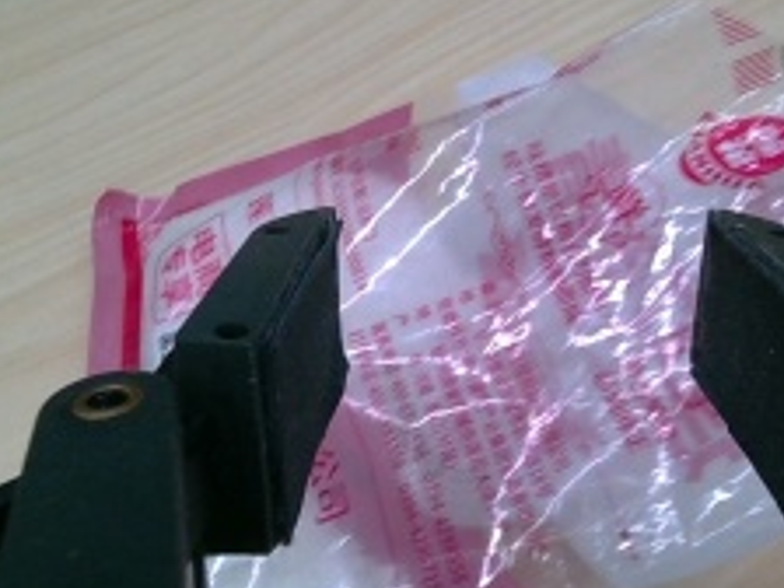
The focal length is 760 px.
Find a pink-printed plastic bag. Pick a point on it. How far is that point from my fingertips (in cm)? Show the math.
Where the fingertips would meet: pixel (540, 283), depth ≈ 11.2 cm
Pink-printed plastic bag: pixel (530, 488), depth ≈ 15.1 cm
Ahead = object depth − fingertip depth = 15.1 − 11.2 = 3.9 cm
Right of the fingertips ≈ 0.2 cm
Down from the fingertips ≈ 4.1 cm
Straight-line distance = √(ahead² + right² + down²) = √(3.9² + 0.2² + 4.1²) = 5.7 cm
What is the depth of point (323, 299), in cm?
9.1
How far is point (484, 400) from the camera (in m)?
0.16
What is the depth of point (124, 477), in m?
0.06
